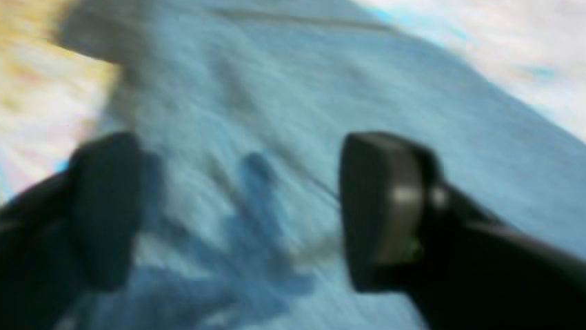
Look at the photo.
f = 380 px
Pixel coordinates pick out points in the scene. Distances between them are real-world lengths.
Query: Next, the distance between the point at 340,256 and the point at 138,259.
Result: 4.6 in
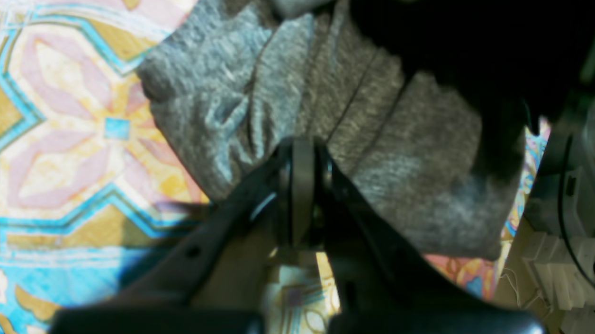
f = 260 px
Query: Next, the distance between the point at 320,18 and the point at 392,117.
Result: 2.4 in
